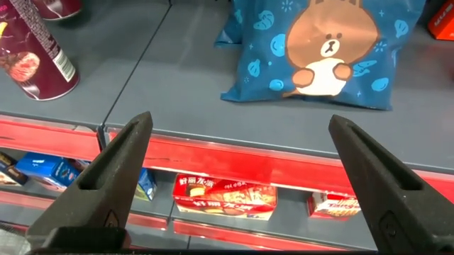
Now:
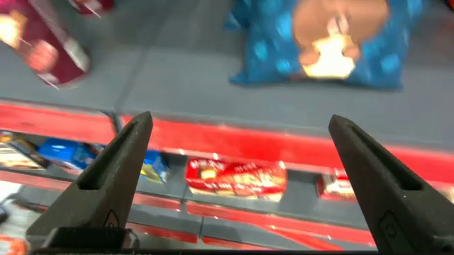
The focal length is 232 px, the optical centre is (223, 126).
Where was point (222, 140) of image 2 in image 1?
[213, 158]
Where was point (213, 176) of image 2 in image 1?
[202, 193]
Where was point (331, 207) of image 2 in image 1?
[321, 226]
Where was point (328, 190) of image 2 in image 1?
[318, 209]
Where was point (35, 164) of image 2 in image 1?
[12, 180]
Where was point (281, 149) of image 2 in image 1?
[272, 167]
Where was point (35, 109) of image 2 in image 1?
[14, 122]
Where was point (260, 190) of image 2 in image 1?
[250, 208]
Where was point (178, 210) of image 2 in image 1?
[163, 229]
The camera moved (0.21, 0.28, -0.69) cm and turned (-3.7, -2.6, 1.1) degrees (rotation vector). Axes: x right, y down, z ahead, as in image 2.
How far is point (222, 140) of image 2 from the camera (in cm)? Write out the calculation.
In image 1: (213, 158)
Lens distortion: small
With the camera's turn undone = (213, 158) rotated by (3.7, 2.6, -1.1) degrees = (224, 143)
Disparity in y = 143 - 140 = 3 px, too small to triangulate
Estimated depth ≈ 26.9 cm
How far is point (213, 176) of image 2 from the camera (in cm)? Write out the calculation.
In image 1: (202, 193)
Lens distortion: small
With the camera's turn undone = (202, 193) rotated by (3.7, 2.6, -1.1) degrees = (214, 177)
Disparity in x = 214 - 213 = 1 px, too small to triangulate
Estimated depth ≈ 54.8 cm
